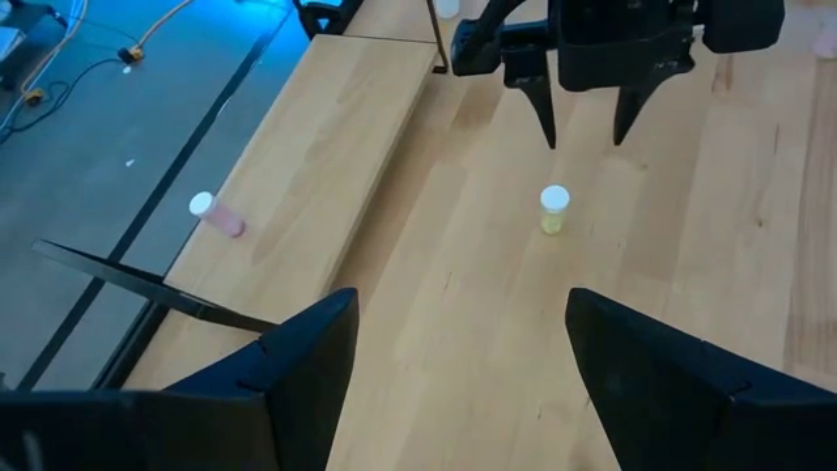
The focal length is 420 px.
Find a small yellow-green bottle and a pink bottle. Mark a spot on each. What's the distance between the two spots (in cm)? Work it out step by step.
Small yellow-green bottle: at (553, 195), depth ~ 40.8 cm
Pink bottle: at (207, 208), depth ~ 44.1 cm
Gap in the image plane ~ 35.2 cm
Depth gap = 44.1 - 40.8 = 3.3 cm
Distance = sqrt(gap in the image plane**2 + depth gap**2) = sqrt(35.2**2 + 3.3**2) = 35.4 cm
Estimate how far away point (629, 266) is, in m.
0.424
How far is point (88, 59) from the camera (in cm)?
250.9
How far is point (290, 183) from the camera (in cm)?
50.9
